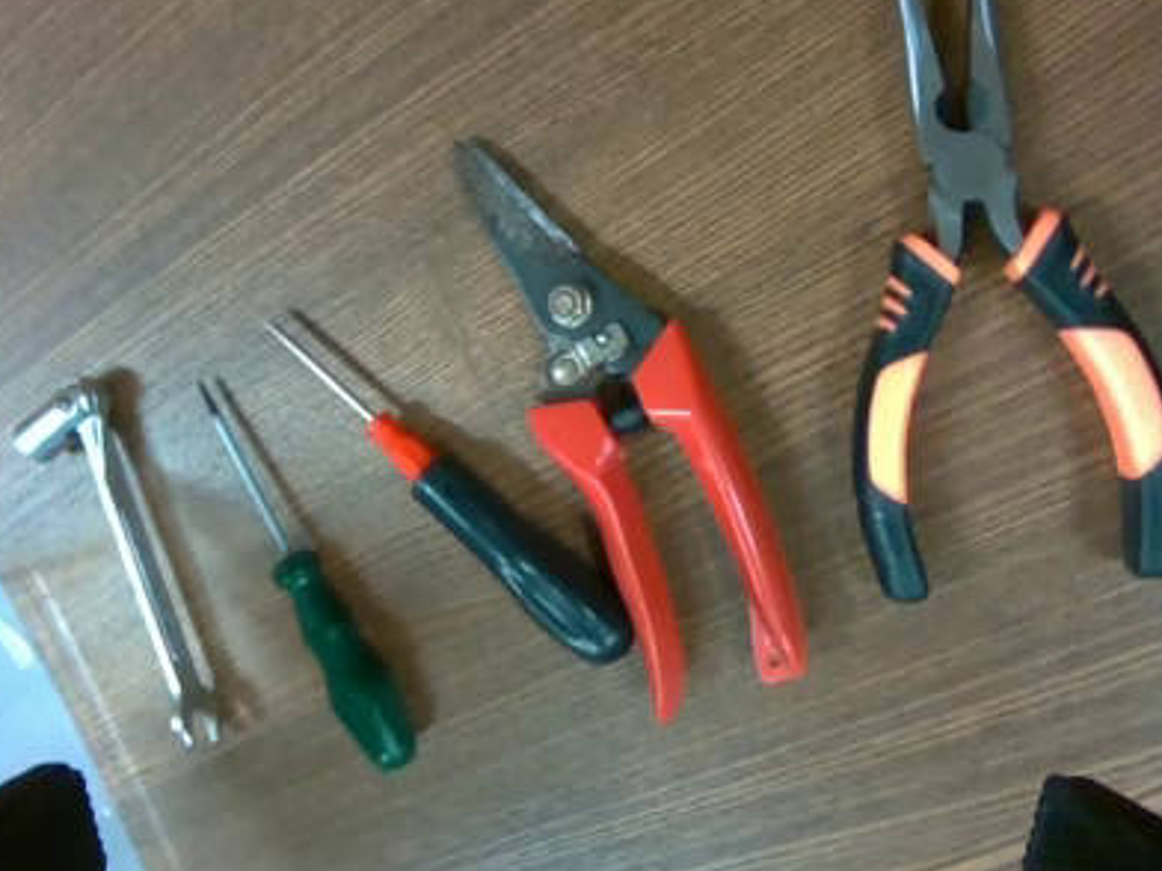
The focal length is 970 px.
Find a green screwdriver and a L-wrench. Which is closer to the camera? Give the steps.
Green screwdriver: pixel (366, 694), depth ~ 29.1 cm
L-wrench: pixel (69, 425), depth ~ 32.1 cm
Compare the depths: 29.1 < 32.1
Closer to the camera: green screwdriver
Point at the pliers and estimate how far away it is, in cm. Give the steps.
Position in the image: (626, 383)
Opposite edges: (542, 448), (705, 377)
Apparent span = sqrt((705 - 542)**2 + (448 - 377)**2) = 178 px
Real span ~ 4.9 cm
Depth = focal length * real span / apparent span = 970 * 4.9 / 178 = 26.7 cm
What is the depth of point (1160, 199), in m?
0.228
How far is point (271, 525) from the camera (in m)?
0.314
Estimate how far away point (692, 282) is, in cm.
26.4
